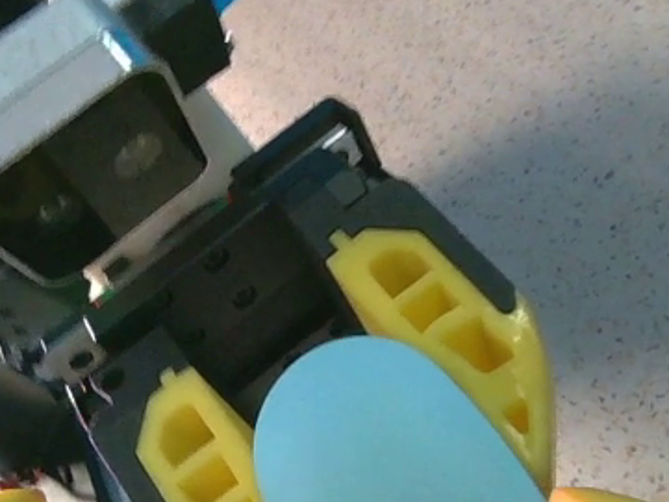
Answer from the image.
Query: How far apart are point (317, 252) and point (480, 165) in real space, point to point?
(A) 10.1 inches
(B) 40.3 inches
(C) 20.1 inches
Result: A
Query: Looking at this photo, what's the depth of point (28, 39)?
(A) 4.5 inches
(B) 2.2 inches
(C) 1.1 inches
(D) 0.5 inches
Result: A
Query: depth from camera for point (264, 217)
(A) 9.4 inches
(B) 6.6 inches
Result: B
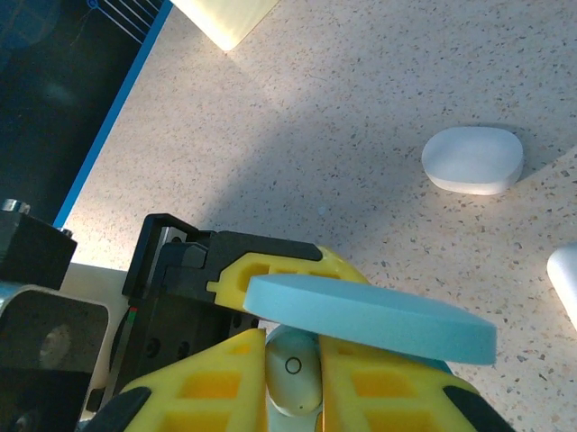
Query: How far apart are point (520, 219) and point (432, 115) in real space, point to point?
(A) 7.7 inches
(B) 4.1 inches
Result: B
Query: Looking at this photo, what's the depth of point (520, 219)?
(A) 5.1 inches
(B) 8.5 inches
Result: B
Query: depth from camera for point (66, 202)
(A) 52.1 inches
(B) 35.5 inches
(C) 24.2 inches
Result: C
